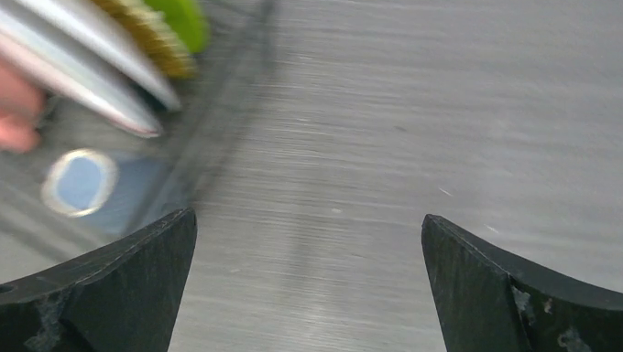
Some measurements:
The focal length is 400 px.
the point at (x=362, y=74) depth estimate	0.376 metres
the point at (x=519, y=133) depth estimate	0.348 metres
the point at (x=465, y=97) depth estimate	0.361 metres
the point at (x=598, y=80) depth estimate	0.352 metres
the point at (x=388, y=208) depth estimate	0.345 metres
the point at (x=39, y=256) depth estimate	0.366 metres
